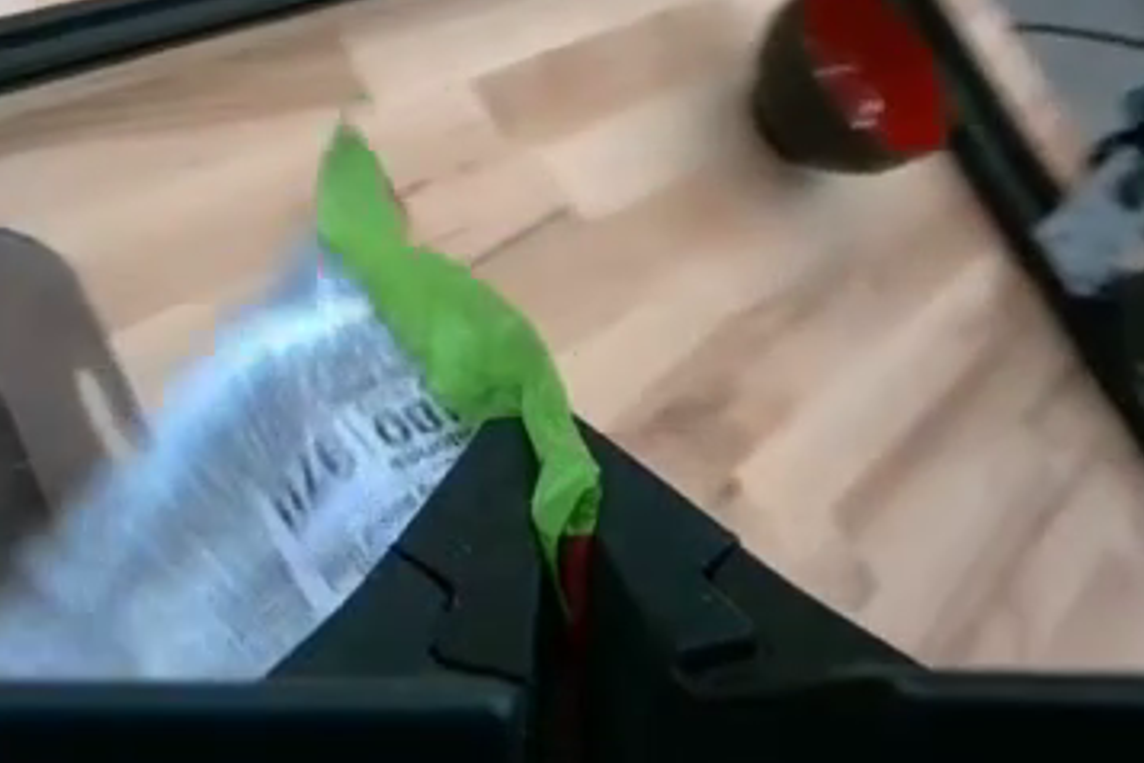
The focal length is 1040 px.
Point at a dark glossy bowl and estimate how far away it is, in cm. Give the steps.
Position in the image: (828, 100)
Endpoints: (776, 19), (915, 157)
Size in the image = sqrt((915 - 776)^2 + (157 - 19)^2) = 196 px
Physical size ≈ 10.6 cm
Distance from the camera = focal length * physical size / size in the image = 1040 * 10.6 / 196 = 56.2 cm
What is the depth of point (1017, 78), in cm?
75.6
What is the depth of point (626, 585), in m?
0.069
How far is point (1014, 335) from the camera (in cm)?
63.6
